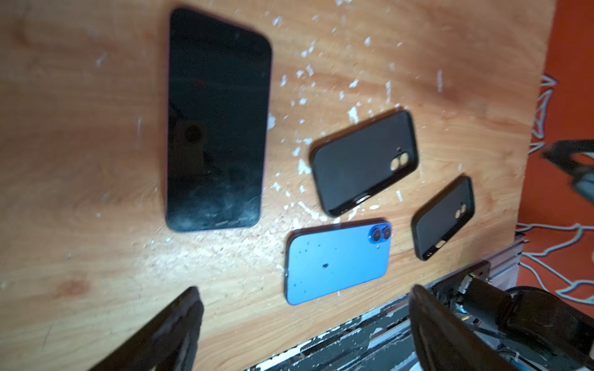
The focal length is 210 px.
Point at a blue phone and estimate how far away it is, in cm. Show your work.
Pixel: (337, 259)
Endpoints: (332, 229), (344, 289)
Span in the image = √((344 − 332)² + (289 − 229)²) = 61 px
Actual span ≈ 7.2 cm
Distance = focal length × actual span / span in the image = 210 × 7.2 / 61 = 24.8 cm
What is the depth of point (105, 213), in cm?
14.0
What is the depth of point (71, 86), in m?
0.124
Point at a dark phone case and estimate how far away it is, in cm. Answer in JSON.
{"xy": [436, 224], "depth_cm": 32.3}
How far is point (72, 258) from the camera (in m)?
0.135
